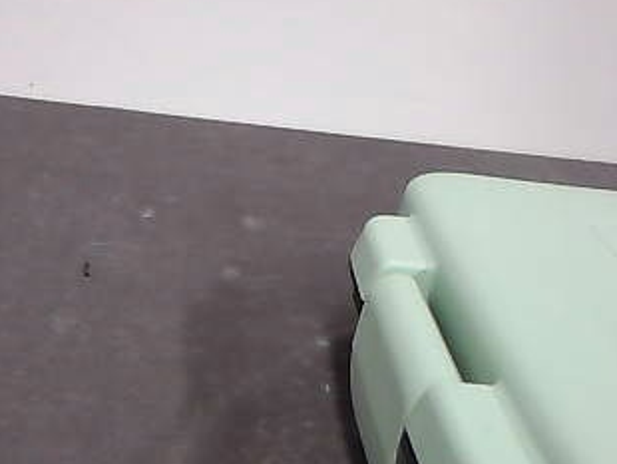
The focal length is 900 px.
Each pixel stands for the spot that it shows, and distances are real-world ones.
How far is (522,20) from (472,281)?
462mm

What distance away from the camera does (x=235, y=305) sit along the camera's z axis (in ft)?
1.48

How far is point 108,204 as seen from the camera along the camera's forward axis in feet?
1.77

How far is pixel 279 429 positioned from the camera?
363 mm

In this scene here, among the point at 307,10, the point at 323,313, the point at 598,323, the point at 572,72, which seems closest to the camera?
the point at 598,323

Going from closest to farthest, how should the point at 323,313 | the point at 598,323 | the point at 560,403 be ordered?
the point at 560,403 → the point at 598,323 → the point at 323,313

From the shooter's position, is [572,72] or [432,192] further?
[572,72]

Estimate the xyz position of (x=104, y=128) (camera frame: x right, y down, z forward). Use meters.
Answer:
(-0.150, -0.076, 0.664)

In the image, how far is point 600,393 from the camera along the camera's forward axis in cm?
26.1

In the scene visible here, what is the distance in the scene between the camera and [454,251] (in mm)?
344

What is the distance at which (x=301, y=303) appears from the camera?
18.24 inches

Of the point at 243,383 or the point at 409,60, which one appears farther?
the point at 409,60

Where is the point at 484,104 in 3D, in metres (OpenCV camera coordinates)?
(0.144, -0.104, 0.757)

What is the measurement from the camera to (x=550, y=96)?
2.493ft

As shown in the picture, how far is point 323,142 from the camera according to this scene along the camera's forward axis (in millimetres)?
708

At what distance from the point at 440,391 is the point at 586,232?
139 millimetres

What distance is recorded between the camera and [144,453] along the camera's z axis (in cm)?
33.5

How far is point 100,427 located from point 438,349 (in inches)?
5.41

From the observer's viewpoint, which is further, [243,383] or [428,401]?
[243,383]

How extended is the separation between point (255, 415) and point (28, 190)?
24.7 centimetres

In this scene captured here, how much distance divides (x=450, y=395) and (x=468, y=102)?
0.52 m

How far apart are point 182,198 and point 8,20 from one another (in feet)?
0.76

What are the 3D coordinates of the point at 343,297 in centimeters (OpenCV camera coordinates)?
(1.8, 3.5, 47.7)
